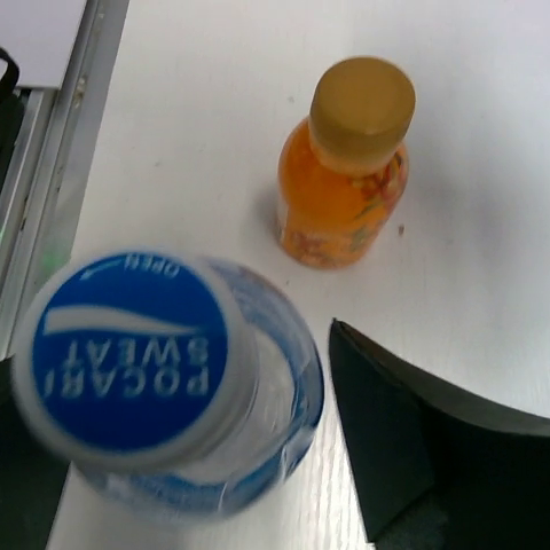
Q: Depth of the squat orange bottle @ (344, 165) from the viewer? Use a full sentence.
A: Looking through the camera, the squat orange bottle @ (344, 165) is about 184 millimetres away.
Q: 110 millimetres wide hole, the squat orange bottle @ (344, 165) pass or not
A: yes
